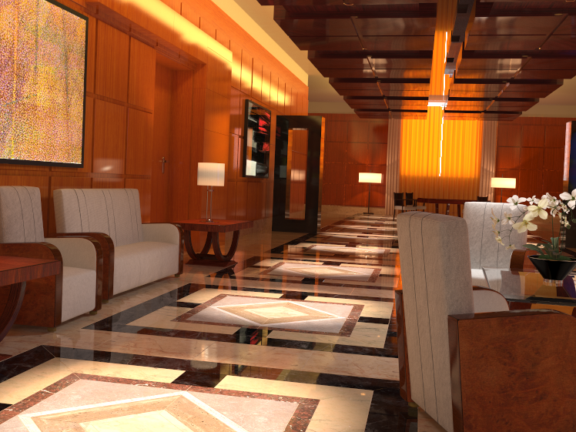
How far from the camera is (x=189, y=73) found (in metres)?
9.85

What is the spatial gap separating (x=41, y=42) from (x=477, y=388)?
15.3 ft

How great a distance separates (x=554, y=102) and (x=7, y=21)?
21.9 m

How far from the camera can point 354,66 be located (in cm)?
1275

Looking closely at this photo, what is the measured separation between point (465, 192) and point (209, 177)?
18.3 meters

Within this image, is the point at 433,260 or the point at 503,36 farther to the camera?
the point at 503,36

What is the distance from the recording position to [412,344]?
322 centimetres

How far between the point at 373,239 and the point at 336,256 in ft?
12.0

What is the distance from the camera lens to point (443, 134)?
25.1 meters

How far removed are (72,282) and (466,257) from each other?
2987 mm

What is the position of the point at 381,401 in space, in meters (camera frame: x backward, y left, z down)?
(-3.45, -0.47, 0.93)

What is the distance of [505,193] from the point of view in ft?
81.6

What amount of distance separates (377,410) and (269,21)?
10.9m

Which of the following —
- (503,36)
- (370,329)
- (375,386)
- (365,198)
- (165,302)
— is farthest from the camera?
(365,198)

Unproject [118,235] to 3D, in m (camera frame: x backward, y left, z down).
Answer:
(-6.68, 1.66, 0.19)

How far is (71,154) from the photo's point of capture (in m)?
6.31

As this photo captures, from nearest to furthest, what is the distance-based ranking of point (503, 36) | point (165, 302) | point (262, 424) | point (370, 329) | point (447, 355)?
point (447, 355), point (262, 424), point (370, 329), point (165, 302), point (503, 36)

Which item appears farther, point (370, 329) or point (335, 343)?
point (370, 329)

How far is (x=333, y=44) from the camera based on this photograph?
35.3 ft

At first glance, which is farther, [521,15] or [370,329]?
[521,15]

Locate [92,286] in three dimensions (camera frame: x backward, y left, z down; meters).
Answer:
(-5.05, 1.45, 0.52)

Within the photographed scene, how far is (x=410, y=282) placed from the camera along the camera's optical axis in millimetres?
3147

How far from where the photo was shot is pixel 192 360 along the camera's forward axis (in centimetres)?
405
